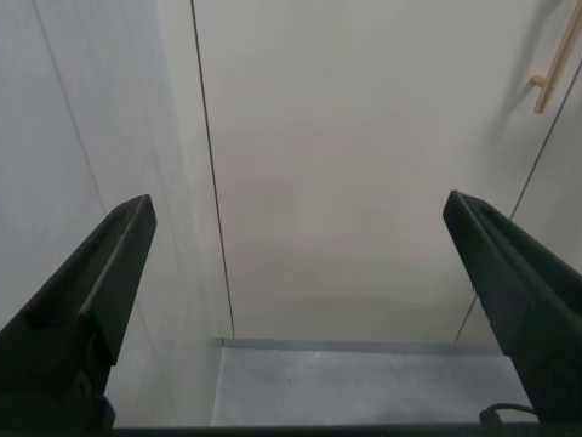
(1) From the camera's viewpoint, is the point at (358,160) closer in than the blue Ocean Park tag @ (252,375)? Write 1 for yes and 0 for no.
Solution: can't see any blue Ocean Park tag
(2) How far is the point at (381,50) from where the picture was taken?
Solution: 0.397 m
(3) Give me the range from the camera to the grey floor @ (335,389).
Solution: 0.744 m
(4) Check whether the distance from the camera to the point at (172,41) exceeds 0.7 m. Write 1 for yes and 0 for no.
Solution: 0
